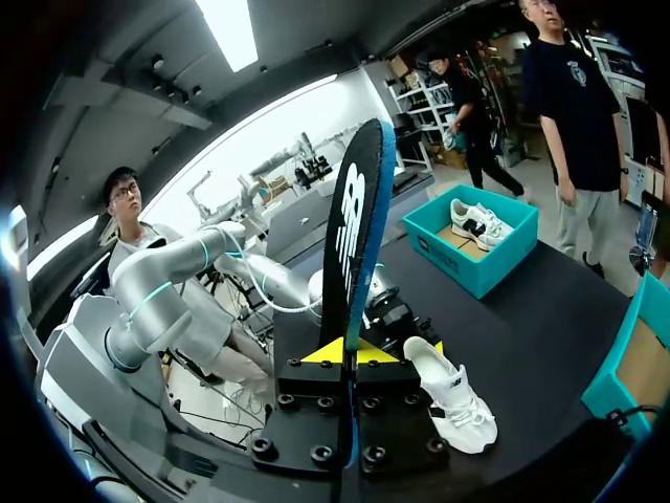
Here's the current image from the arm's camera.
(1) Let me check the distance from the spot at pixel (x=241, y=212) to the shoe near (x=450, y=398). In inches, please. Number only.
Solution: 71.3
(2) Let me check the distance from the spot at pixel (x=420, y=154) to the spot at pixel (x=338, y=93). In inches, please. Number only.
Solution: 88.1
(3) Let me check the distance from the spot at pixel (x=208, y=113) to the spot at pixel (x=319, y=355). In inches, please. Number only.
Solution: 209.6
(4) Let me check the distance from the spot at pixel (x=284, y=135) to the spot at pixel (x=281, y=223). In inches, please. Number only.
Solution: 115.7
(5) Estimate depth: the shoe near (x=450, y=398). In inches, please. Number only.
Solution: 11.5
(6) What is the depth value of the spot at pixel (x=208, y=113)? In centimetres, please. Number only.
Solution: 318.1
